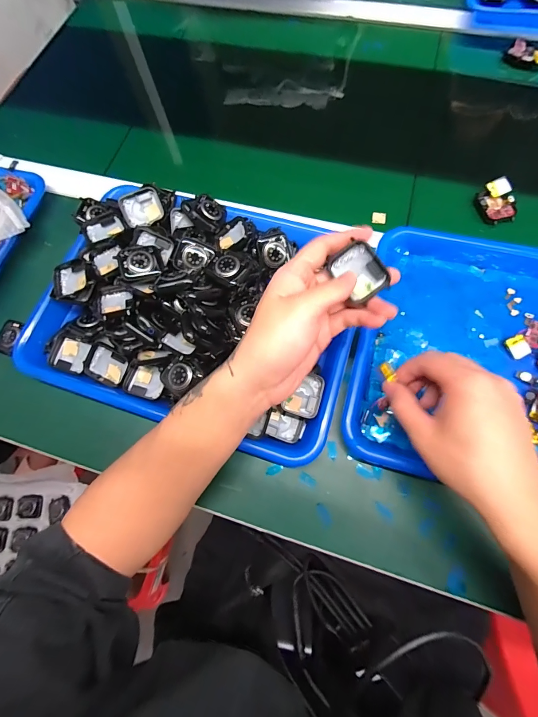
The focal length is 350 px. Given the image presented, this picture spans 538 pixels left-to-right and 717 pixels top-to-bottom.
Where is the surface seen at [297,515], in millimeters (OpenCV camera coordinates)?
(27, 143, 333)

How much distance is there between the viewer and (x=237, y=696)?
0.944 feet

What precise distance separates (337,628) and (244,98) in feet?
2.990

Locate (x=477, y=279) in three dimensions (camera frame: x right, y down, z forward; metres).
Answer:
(0.228, -0.088, 0.371)

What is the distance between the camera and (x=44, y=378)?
35.7 centimetres

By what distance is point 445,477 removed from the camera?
248mm

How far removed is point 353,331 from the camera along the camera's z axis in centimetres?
34.6

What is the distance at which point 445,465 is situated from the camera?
24.8cm

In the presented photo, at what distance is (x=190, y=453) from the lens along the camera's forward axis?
269 mm

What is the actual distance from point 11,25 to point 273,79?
38.33 inches

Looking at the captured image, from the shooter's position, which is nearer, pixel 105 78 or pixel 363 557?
pixel 363 557

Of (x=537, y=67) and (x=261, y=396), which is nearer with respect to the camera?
(x=261, y=396)

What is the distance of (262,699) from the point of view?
0.296 meters

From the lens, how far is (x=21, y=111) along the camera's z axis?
1.771 ft

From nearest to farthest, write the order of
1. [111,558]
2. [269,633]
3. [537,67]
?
1. [111,558]
2. [269,633]
3. [537,67]

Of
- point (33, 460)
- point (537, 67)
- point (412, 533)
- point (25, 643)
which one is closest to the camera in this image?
point (25, 643)

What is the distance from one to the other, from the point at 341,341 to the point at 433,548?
0.198m

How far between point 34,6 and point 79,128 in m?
0.854

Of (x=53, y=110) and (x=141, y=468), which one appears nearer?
(x=141, y=468)

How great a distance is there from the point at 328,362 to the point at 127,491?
8.26 inches

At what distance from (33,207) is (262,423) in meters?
0.396

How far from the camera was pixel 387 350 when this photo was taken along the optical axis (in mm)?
356

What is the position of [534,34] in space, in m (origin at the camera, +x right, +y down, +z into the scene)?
(0.385, -0.470, 0.464)
